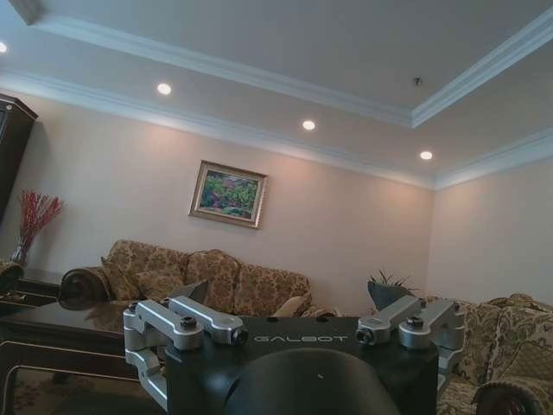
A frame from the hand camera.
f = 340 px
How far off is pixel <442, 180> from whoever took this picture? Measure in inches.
176.1
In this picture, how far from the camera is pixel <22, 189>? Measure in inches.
140.3
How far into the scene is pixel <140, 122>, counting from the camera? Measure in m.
3.939
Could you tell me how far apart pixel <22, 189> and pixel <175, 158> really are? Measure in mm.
1639
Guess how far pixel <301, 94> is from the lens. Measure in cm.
322.2
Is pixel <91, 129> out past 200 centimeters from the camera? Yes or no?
Yes.
